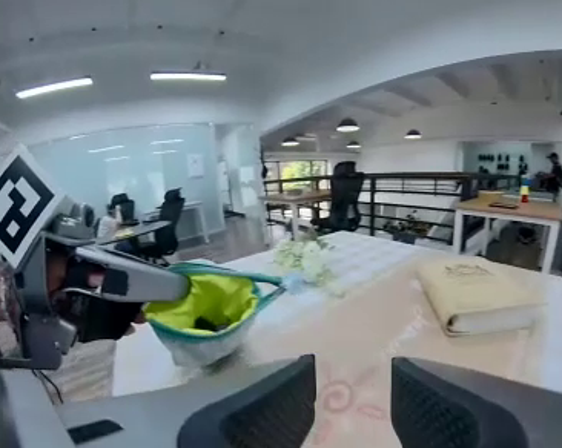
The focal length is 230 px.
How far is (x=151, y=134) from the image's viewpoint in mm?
4555

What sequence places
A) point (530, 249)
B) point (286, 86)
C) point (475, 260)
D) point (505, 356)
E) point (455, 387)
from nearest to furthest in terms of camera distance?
point (455, 387)
point (505, 356)
point (475, 260)
point (530, 249)
point (286, 86)

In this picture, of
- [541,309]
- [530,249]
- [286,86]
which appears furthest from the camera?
[286,86]

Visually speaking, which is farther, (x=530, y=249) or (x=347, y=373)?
(x=530, y=249)

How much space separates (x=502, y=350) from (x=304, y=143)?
582.4 centimetres

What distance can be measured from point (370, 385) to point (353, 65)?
3.879 metres

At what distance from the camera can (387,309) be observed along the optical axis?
1.197ft

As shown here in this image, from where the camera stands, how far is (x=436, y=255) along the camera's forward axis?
552 mm

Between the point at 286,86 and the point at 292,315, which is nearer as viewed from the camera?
the point at 292,315

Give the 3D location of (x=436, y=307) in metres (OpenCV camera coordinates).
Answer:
(0.250, 0.139, 0.307)

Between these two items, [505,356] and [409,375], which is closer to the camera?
[409,375]

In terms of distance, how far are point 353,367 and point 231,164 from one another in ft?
19.099

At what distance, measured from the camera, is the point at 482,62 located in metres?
1.604

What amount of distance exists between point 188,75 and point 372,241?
14.902 feet

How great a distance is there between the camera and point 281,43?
4049mm

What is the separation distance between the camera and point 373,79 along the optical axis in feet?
9.091

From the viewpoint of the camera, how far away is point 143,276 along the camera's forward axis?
0.626 feet

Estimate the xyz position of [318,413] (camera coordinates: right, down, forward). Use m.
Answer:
(0.028, 0.202, 0.202)

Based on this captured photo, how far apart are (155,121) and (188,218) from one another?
201.3 centimetres

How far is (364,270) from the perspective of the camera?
1.780 ft

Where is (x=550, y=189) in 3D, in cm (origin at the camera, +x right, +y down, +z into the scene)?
(478.7, -81.1, 240.7)

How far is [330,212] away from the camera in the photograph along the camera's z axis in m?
2.741

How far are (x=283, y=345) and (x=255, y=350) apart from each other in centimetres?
4.2
